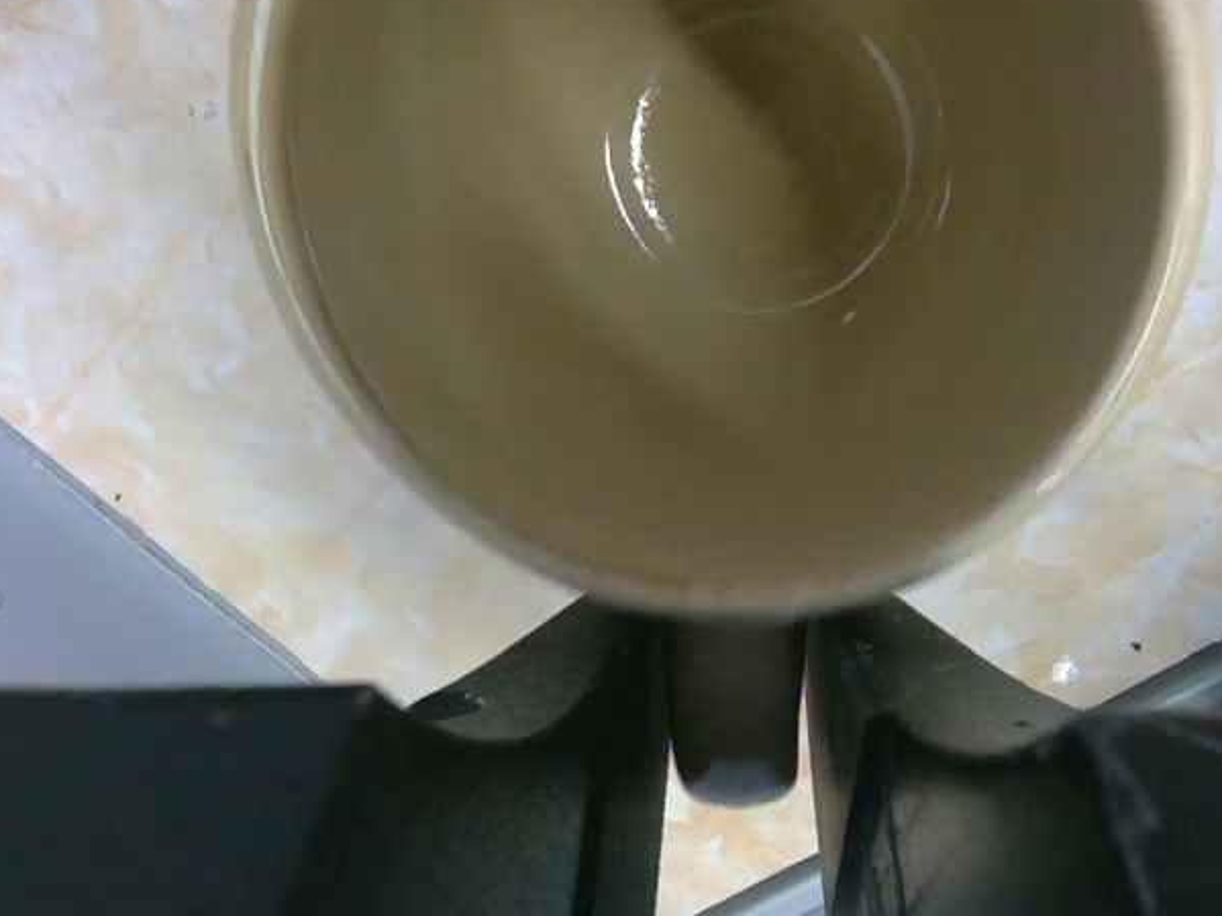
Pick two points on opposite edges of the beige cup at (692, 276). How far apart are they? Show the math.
True span: about 8.5 cm
Endpoints: (270, 276), (1186, 276)
Apparent span = 1186 - 270 = 916 px
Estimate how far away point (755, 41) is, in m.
0.147
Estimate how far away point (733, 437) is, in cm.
12.0
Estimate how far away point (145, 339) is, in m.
0.201
